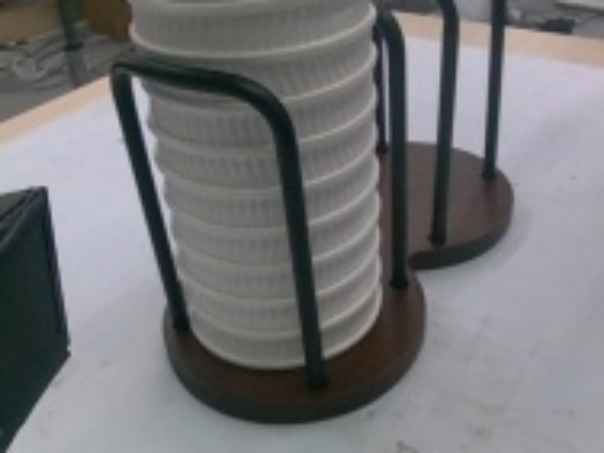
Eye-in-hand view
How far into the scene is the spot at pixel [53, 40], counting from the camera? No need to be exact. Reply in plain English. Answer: As far as I can tell, the spot at pixel [53, 40] is 107in from the camera.
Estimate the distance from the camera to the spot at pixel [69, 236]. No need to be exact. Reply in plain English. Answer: The camera sees the spot at pixel [69, 236] at a depth of 15in.
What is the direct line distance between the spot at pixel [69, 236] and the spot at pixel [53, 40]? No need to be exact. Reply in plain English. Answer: The Euclidean distance from the spot at pixel [69, 236] to the spot at pixel [53, 40] measures 103in.
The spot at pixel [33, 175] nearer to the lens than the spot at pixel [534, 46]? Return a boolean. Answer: True
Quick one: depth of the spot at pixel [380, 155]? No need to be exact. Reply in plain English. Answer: The spot at pixel [380, 155] lies at roughly 16in from the camera.
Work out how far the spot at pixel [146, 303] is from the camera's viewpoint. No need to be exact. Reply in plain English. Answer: The spot at pixel [146, 303] sits 12in from the camera.
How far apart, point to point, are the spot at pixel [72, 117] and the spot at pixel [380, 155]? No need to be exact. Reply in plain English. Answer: The distance from the spot at pixel [72, 117] to the spot at pixel [380, 155] is 9in.
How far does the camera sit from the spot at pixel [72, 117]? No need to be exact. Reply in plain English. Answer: The spot at pixel [72, 117] sits 20in from the camera.
